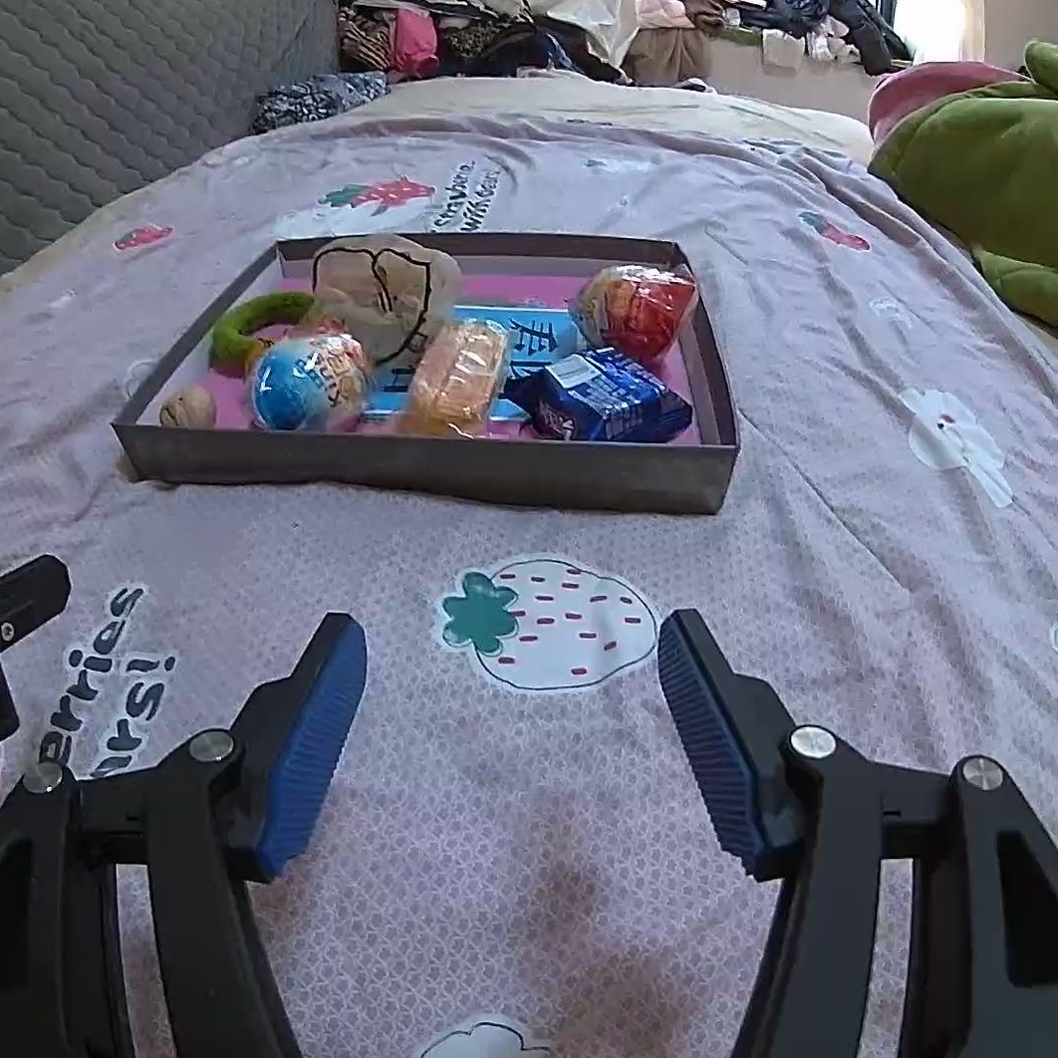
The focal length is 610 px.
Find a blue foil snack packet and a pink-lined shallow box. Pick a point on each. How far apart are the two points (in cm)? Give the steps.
Blue foil snack packet: at (602, 396), depth: about 27.1 cm
Pink-lined shallow box: at (508, 270), depth: about 41.8 cm
Gap in the image plane: about 11.6 cm
Depth gap = 41.8 - 27.1 = 14.7 cm
Total distance = sqrt(gap in the image plane^2 + depth gap^2) = sqrt(11.6^2 + 14.7^2) = 18.7 cm
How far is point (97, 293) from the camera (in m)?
0.44
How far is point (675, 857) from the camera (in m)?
0.14
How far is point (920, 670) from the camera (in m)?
0.18
